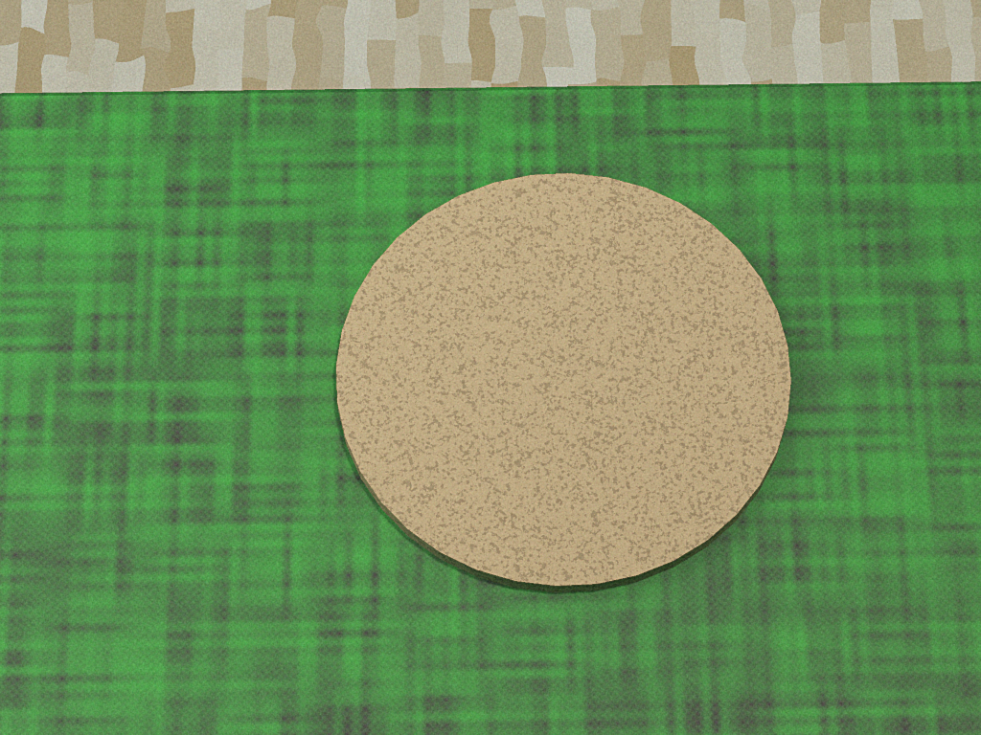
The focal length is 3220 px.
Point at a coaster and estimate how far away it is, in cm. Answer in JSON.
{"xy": [562, 383], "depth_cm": 67.0}
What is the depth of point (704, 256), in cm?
68.2
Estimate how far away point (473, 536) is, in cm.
65.6
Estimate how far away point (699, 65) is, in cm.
154.9
